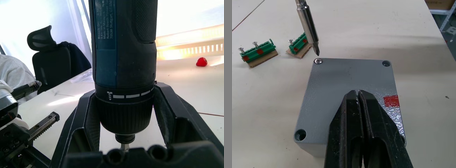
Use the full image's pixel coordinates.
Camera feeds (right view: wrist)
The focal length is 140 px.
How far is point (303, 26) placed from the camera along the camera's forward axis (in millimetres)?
99

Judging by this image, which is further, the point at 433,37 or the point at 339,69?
the point at 433,37

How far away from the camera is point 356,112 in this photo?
2.81 inches

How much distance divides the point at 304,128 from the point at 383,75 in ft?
0.251

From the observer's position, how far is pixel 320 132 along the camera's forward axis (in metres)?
0.090

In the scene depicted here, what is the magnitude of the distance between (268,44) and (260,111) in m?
0.105

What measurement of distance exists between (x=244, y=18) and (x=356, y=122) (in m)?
0.358

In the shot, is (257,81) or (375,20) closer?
(257,81)

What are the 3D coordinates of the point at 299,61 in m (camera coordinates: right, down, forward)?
(-0.068, -0.033, 0.210)

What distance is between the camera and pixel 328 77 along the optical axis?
11.9cm

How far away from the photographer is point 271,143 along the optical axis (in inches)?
5.49

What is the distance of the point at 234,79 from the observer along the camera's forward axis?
0.192 m

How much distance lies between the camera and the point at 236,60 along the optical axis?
8.46 inches

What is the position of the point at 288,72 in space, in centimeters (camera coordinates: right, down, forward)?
(-8.0, -1.5, 19.7)

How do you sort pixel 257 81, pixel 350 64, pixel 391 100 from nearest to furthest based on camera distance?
pixel 391 100, pixel 350 64, pixel 257 81

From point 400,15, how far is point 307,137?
30.7 cm

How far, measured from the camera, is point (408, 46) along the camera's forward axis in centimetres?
23.2

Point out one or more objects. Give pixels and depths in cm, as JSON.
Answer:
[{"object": "screw", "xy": [319, 61], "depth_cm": 12.9}, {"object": "grey lid", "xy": [347, 75], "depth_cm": 12.0}]
